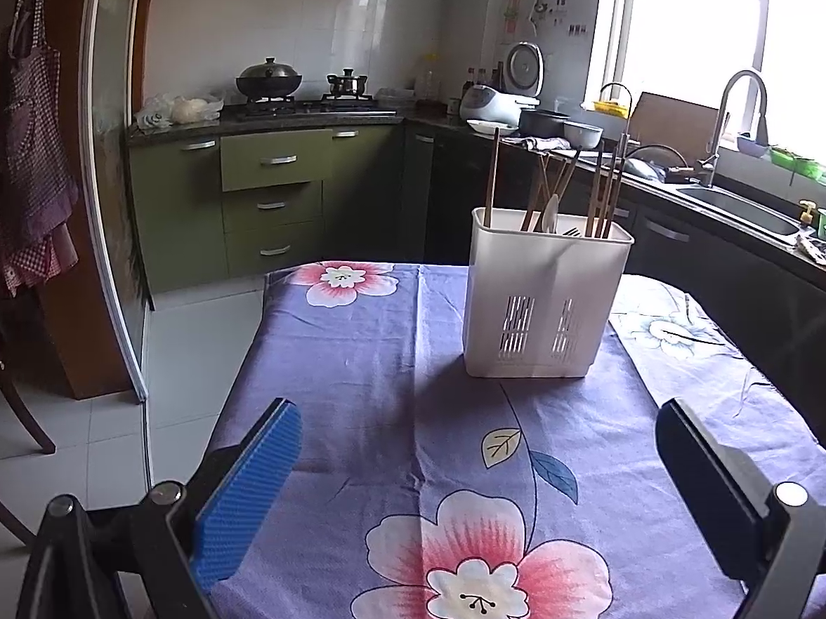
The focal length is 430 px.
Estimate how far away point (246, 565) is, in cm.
20.7
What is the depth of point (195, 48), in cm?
157.5
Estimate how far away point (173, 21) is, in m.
1.43
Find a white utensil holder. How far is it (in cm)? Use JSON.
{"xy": [538, 291], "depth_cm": 38.2}
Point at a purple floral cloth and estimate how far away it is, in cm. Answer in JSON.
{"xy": [468, 554], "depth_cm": 25.0}
